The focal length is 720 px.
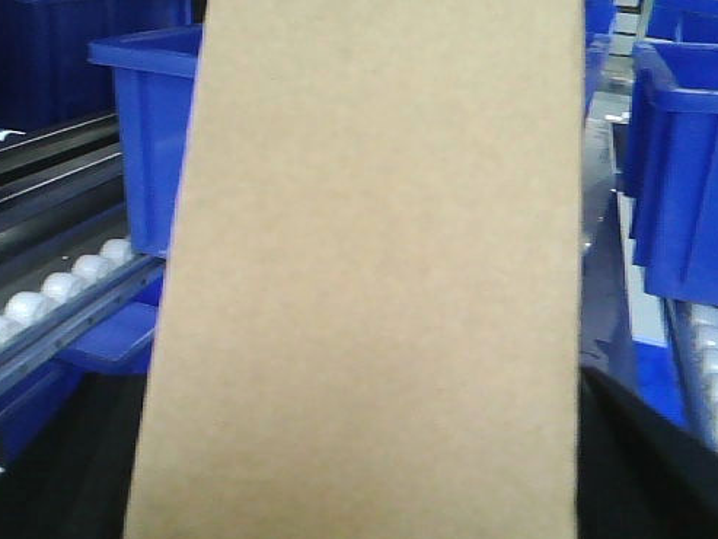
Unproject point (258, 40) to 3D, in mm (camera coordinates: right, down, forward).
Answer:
(-13, -30, 91)

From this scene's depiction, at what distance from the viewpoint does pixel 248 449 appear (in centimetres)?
8.6

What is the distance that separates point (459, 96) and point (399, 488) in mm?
47

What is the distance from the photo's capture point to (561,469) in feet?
0.280

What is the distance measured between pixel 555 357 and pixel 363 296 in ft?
0.077

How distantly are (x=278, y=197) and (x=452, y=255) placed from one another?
0.073 feet

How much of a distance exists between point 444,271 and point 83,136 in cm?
83.3

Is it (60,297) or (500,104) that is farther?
(60,297)

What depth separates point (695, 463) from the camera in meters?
0.087

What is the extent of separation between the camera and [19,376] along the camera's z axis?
1.662 ft

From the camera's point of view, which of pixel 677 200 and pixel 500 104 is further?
pixel 677 200

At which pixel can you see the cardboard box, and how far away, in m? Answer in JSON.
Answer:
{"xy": [366, 246], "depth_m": 0.088}

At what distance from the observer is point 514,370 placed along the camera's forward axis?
0.086 metres

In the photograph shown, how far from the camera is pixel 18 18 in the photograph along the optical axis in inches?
31.03

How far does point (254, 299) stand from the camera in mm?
88

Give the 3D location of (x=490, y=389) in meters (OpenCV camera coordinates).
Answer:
(0.015, 0.014, 0.086)

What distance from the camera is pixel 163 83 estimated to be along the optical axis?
0.549 m

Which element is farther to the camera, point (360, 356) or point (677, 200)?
point (677, 200)
